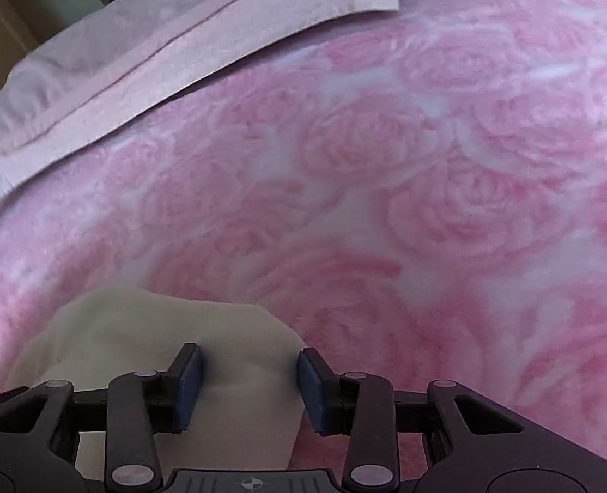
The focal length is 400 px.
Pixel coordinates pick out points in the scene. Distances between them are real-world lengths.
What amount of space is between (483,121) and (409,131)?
0.190 ft

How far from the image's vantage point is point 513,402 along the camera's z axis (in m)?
0.13

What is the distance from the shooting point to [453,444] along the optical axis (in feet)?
0.22

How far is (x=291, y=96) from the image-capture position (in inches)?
15.78

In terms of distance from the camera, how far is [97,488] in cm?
5.2

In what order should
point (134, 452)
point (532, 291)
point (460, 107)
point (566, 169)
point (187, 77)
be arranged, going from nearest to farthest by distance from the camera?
point (134, 452), point (532, 291), point (566, 169), point (460, 107), point (187, 77)

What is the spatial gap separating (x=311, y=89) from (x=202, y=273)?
22.7 cm

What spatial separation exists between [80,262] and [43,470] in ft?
1.16

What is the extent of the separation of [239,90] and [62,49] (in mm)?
374

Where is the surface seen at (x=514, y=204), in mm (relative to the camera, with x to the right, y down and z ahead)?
(122, -25, 212)

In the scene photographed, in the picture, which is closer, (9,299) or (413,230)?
(413,230)

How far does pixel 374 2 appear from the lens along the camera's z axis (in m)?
0.41

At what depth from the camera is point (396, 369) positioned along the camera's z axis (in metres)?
0.16

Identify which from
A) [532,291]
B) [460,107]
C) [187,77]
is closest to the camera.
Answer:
[532,291]

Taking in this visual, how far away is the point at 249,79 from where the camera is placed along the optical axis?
1.551ft

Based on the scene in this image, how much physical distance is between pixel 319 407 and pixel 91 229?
37.9cm

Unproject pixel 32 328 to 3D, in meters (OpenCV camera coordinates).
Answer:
(-0.250, 0.077, 0.314)

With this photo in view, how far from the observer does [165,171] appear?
1.321 ft

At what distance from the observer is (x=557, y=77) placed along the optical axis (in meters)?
0.27

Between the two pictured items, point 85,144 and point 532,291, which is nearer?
point 532,291

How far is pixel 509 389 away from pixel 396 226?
122mm

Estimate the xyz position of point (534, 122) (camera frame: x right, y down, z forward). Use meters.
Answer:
(0.166, -0.087, 0.246)

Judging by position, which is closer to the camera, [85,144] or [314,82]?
[314,82]
